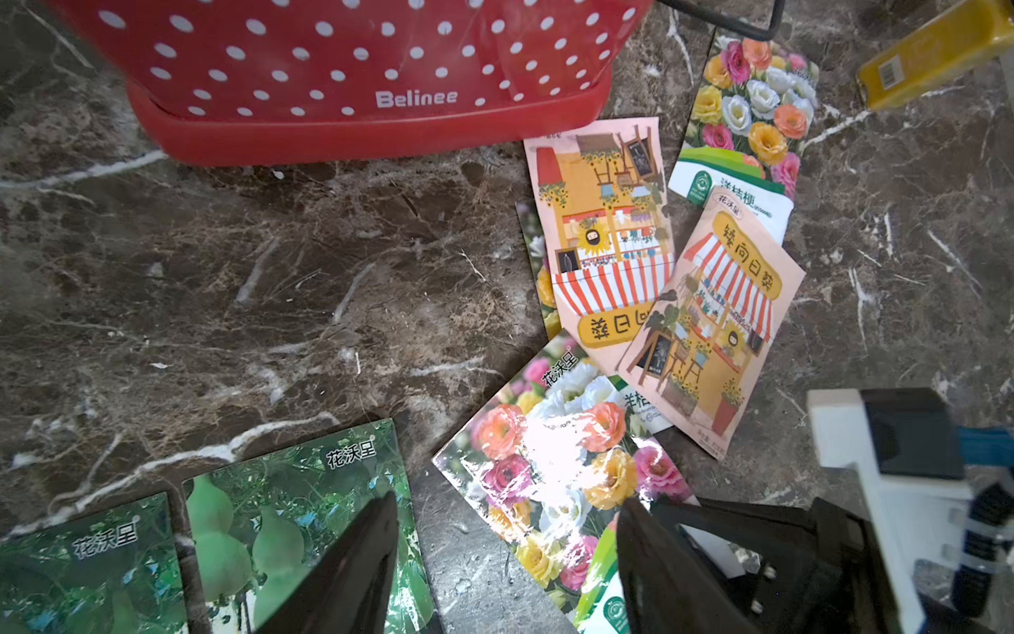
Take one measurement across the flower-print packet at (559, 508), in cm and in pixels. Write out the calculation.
Actual size ~ 11.3 cm
Opposite edges: (512, 550), (647, 431)
Apparent size = sqrt((647 - 512)**2 + (550 - 431)**2) = 180 px
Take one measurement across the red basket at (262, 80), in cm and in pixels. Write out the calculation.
Actual size ~ 25.0 cm
Opposite edges: (130, 82), (610, 82)
Apparent size = 610 - 130 = 480 px
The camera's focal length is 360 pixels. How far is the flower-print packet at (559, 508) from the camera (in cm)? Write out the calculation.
Distance from the camera = focal length * actual size / apparent size = 360 * 11.3 / 180 = 22.6 cm
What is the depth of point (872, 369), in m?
0.313
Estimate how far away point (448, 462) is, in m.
0.221
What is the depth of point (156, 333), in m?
0.197
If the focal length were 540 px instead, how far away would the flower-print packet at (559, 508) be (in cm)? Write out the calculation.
Distance from the camera = focal length * actual size / apparent size = 540 * 11.3 / 180 = 33.9 cm
